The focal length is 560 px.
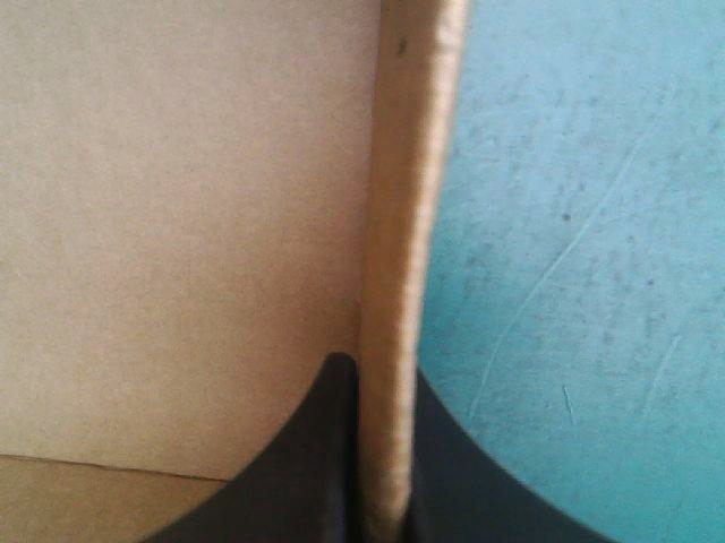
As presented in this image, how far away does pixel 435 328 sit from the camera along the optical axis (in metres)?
0.162

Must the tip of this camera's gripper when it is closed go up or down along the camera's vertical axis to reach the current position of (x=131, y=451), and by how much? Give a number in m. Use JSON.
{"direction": "down", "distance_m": 0.030}

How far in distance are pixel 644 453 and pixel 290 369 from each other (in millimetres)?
106

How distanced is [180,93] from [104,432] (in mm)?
102

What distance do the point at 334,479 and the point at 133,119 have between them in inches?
4.81

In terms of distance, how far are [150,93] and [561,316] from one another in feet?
0.431

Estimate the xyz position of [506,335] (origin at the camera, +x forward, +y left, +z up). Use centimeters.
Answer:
(16.1, -4.2, -2.6)

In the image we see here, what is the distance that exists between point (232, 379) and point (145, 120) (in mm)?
78

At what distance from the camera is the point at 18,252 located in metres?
0.161

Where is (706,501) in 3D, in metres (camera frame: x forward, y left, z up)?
(0.166, -0.102, -0.076)

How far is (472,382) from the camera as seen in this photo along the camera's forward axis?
164mm

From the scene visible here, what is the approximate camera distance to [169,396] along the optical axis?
0.543 feet

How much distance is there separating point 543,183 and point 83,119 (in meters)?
0.128

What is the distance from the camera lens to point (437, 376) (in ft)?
0.537

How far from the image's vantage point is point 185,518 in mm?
63

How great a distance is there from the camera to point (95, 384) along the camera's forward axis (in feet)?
0.543

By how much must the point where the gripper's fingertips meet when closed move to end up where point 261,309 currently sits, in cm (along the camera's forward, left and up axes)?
(3.9, 3.0, 1.4)

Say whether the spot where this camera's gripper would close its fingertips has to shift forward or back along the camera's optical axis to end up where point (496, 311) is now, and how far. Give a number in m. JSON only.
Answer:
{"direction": "forward", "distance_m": 0.038}

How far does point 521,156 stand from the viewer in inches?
6.08

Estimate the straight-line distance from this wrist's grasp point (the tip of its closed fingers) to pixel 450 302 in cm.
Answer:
4.8

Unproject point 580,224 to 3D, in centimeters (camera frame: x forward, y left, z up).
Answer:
(15.6, -6.1, 0.6)

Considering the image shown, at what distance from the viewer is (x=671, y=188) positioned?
0.154 meters
